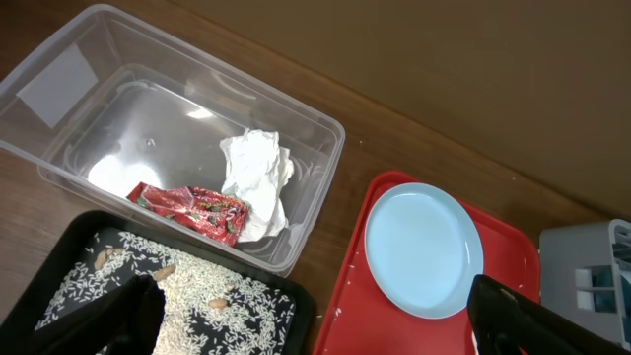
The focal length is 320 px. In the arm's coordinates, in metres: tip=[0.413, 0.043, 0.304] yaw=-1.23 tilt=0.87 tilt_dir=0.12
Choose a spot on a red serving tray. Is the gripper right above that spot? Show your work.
Red serving tray: pixel (367, 328)
Spot straight below the gripper: (246, 303)
Offset right in the image ≈ 0.153 m
Offset up in the image ≈ -0.029 m
Image right, in the arm's axes = (cos(yaw), sin(yaw)) = (cos(-1.23), sin(-1.23)) = (0.334, -0.942)
Image up, in the arm's axes = (-sin(yaw), cos(yaw)) = (0.942, 0.334)
Move = offset right × image right + offset up × image up = 0.153 × (0.334, -0.942) + (-0.029) × (0.942, 0.334) = (0.024, -0.154) m
Target = tip + move = (0.413, 0.043) + (0.024, -0.154) = (0.437, -0.111) m
Length of the move = √(0.024² + (-0.154)²) = 0.156 m
Lined up (within 0.02 m)? 0.156 ≥ 0.02, so no
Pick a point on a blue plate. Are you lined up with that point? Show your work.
Blue plate: pixel (424, 246)
Spot straight below the gripper: (246, 303)
Offset right in the image ≈ 0.246 m
Offset up in the image ≈ 0.080 m
Image right, in the arm's axes = (cos(yaw), sin(yaw)) = (cos(-1.23), sin(-1.23)) = (0.334, -0.942)
Image up, in the arm's axes = (-sin(yaw), cos(yaw)) = (0.942, 0.334)
Move = offset right × image right + offset up × image up = 0.246 × (0.334, -0.942) + 0.080 × (0.942, 0.334) = (0.158, -0.205) m
Target = tip + move = (0.413, 0.043) + (0.158, -0.205) = (0.571, -0.162) m
Length of the move = √(0.158² + (-0.205)²) = 0.259 m
Lined up (within 0.02 m)? 0.259 ≥ 0.02, so no
